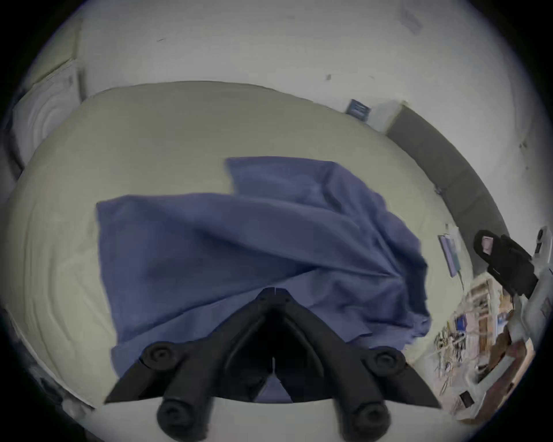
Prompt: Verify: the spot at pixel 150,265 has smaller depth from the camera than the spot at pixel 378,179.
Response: yes

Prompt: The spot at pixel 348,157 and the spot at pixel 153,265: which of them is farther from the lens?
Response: the spot at pixel 348,157

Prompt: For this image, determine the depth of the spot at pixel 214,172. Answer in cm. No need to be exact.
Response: 22 centimeters

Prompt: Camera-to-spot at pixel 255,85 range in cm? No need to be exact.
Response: 66 centimeters

